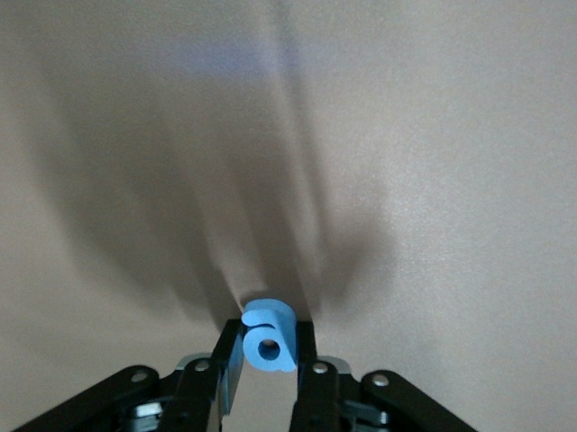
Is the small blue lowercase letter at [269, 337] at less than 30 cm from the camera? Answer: Yes.
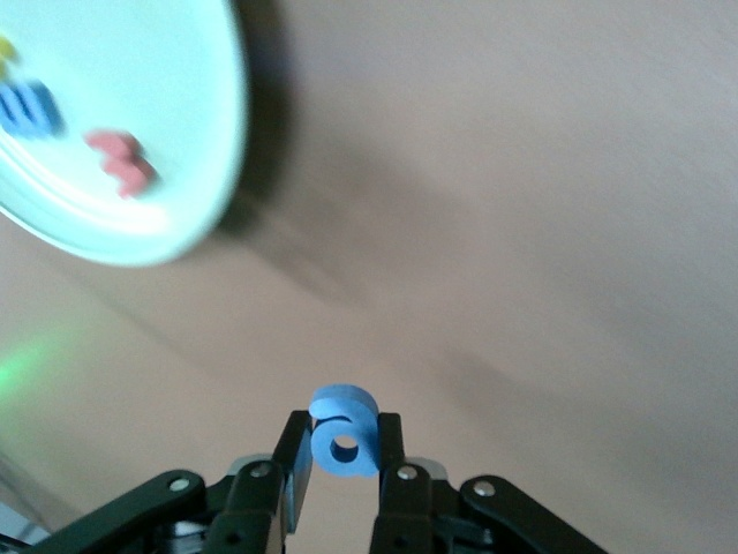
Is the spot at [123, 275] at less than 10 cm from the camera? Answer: No.
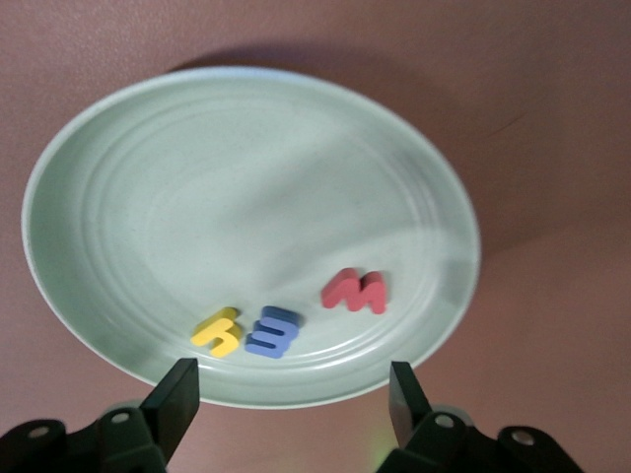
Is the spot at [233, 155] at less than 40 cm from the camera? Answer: Yes.
